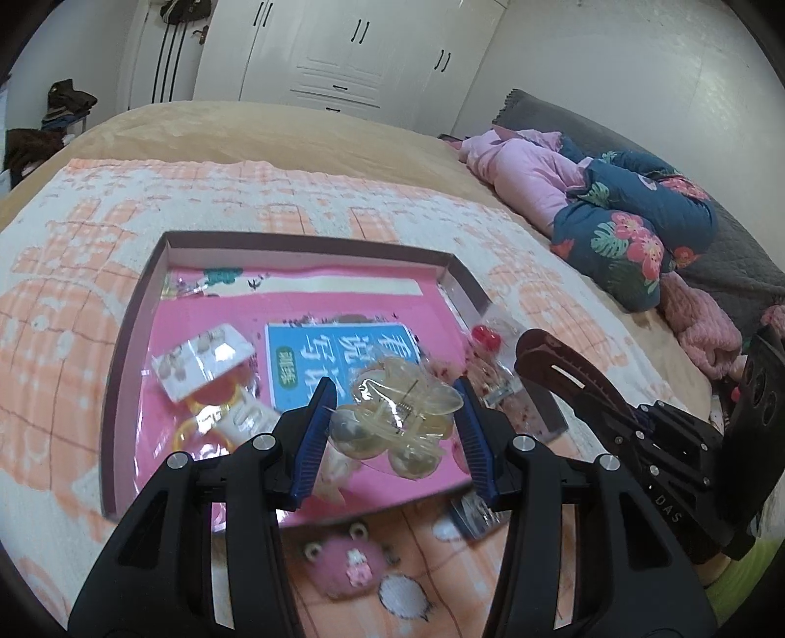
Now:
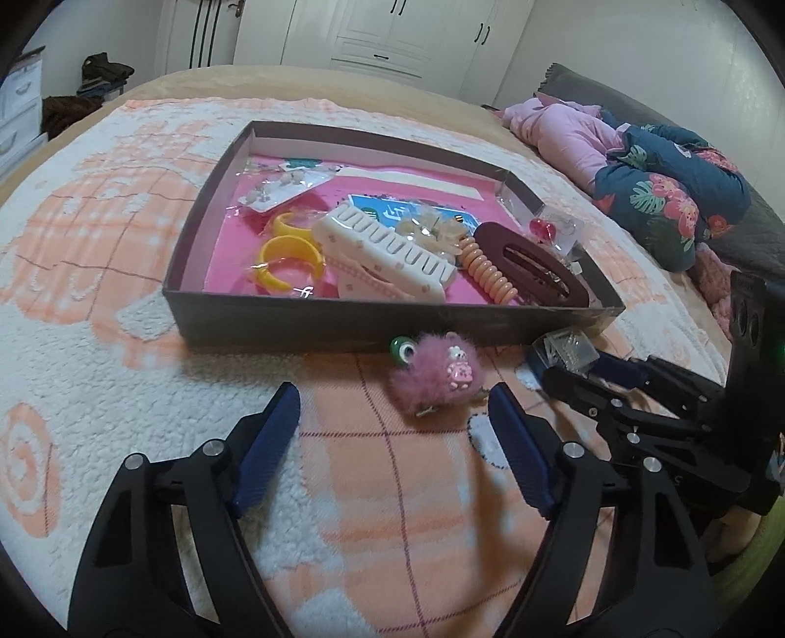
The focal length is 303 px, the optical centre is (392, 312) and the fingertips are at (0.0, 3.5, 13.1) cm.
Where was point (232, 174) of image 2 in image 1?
[146, 315]
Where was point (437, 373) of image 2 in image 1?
[338, 576]
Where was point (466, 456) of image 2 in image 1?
[376, 614]
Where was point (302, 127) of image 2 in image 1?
[217, 235]
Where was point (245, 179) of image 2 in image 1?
[163, 307]
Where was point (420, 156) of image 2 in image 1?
[352, 253]
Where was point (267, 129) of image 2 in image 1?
[183, 239]
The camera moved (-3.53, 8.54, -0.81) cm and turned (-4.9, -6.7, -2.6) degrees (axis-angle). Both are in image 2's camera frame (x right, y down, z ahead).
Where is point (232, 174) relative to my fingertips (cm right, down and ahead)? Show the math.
Match in image 1: (146, 315)
Lens distortion: too large to triangulate
Estimated depth ≈ 19.1 cm
Right of the camera ≈ -12.2 cm
Down from the camera ≈ -10.5 cm
From the fingertips = (right, down, depth) - fingertips = (-12.2, -10.5, 19.1) - (0.0, 3.5, 13.1) = (-12.2, -14.0, 6.0) cm
Would the fingertips close on that exact spot? no
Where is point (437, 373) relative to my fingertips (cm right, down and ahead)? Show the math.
Match in image 1: (338, 576)
Lens distortion: too large to triangulate
Estimated depth ≈ 11.6 cm
Right of the camera = (x - centre x) · depth / focal length = (437 - 392) · 11.6 / 303 = 1.7 cm
Down from the camera = (y - centre y) · depth / focal length = (373 - 312) · 11.6 / 303 = 2.3 cm
From the fingertips = (right, down, depth) - fingertips = (1.7, 2.3, 11.6) - (0.0, 3.5, 13.1) = (1.7, -1.2, -1.5) cm
Would the fingertips close on that exact spot? maybe
